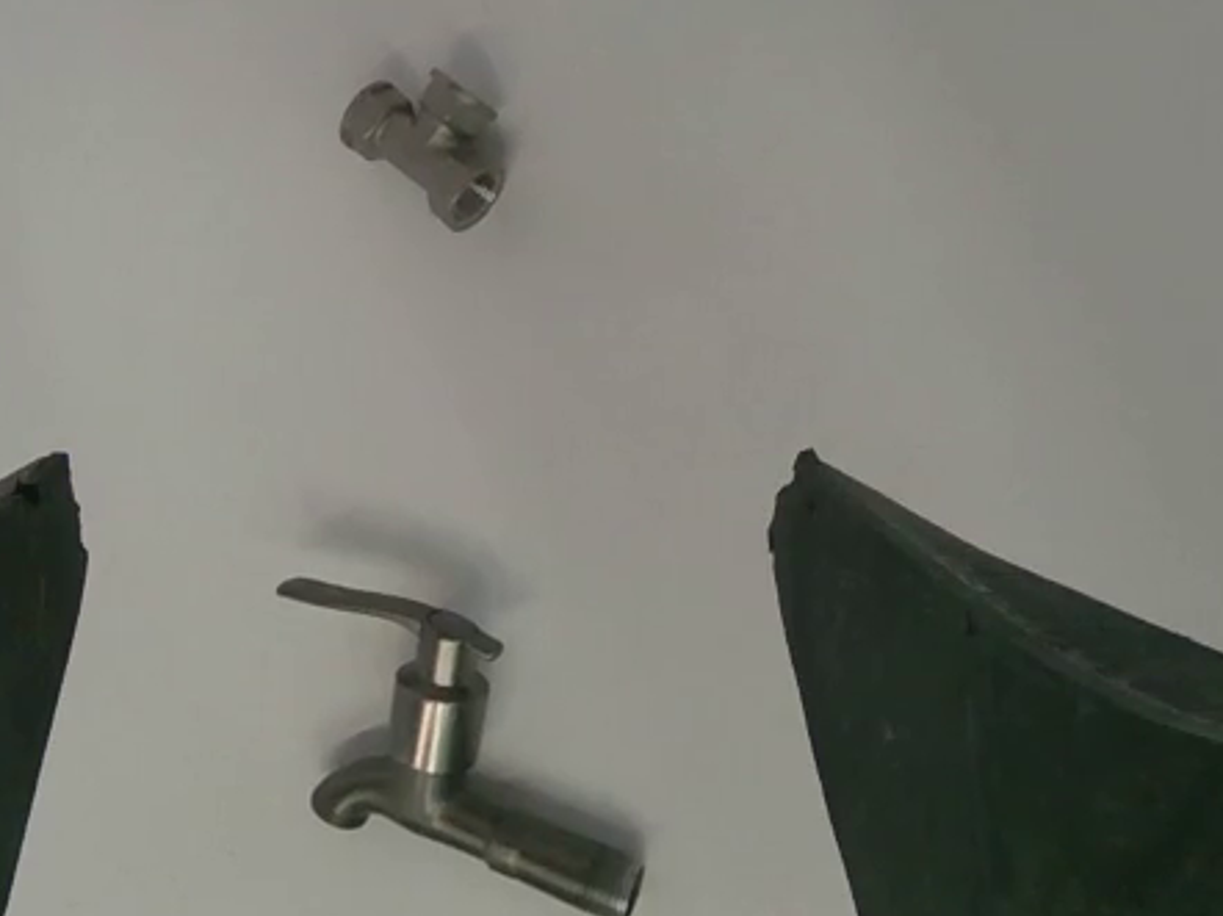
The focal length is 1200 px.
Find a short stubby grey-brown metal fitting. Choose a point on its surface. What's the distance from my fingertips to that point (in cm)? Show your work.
Where the fingertips would meet: pixel (428, 479), depth ≈ 14.9 cm
Short stubby grey-brown metal fitting: pixel (427, 136), depth ≈ 38.9 cm
Ahead = object depth - fingertip depth = 38.9 - 14.9 = 24.0 cm
Right of the fingertips ≈ -0.3 cm
Down from the fingertips ≈ -8.4 cm
Distance = √(ahead² + right² + down²) = √(24.0² + (-0.3)² + (-8.4)²) = 25.4 cm
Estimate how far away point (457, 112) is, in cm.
38.8
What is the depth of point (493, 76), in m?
0.40
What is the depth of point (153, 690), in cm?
43.3
